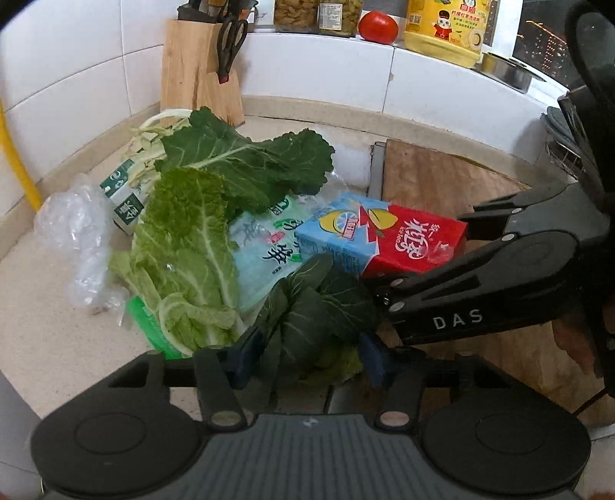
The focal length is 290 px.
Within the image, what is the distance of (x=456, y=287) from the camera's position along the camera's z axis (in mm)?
108

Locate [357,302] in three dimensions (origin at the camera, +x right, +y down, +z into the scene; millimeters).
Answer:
(25, 19, 149)

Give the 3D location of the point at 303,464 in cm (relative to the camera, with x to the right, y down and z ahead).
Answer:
(-0.1, 3.8, 4.5)

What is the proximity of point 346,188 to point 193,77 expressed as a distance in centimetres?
31.7

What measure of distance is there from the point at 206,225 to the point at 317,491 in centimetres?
20.0

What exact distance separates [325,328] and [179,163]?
6.72 inches

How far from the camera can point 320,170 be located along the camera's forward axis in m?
0.277

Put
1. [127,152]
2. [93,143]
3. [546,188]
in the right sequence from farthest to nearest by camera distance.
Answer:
[93,143] → [127,152] → [546,188]

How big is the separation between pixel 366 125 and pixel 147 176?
0.381 metres

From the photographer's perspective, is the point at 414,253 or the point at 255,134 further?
the point at 255,134

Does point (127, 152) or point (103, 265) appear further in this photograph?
point (127, 152)

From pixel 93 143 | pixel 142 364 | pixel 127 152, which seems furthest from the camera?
pixel 93 143

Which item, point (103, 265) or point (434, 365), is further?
point (103, 265)

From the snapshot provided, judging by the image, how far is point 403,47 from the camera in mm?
375

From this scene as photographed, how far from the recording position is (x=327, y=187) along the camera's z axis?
27.6cm

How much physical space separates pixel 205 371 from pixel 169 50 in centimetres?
49.6

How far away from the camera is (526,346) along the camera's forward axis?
0.574 feet

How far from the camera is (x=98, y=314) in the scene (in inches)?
7.59

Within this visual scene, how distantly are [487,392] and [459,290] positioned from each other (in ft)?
0.177

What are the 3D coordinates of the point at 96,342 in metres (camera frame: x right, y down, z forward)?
(-0.168, 0.062, 0.175)

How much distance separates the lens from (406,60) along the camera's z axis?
37.0cm

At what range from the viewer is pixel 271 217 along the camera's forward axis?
243 millimetres

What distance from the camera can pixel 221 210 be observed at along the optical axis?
0.206m
